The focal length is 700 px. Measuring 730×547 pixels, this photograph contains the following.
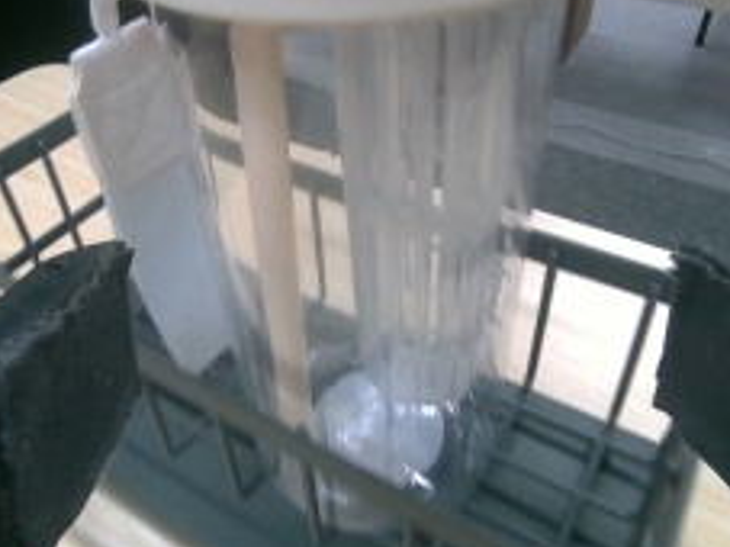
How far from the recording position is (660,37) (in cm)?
198.9

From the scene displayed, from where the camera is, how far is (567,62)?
6.195ft

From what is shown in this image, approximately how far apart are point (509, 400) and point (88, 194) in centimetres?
26.7

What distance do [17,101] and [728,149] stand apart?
1.537 m

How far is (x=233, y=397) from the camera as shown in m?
0.162

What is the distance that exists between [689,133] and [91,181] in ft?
5.082

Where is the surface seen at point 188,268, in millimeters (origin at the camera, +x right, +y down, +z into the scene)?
(-47, -1, 186)

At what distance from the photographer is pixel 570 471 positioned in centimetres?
24.2

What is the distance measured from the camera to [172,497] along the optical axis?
0.810ft

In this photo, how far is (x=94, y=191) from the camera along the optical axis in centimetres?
39.8

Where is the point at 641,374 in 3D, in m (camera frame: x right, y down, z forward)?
(0.117, 0.043, 0.304)

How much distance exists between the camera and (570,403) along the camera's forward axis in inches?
11.38

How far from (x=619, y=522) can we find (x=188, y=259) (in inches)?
6.20

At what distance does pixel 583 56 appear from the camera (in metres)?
1.916

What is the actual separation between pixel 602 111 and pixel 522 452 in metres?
1.624

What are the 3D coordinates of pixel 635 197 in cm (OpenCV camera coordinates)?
(55.8, -15.8, 146.5)

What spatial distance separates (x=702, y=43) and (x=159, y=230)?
2124mm

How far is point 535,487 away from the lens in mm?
238
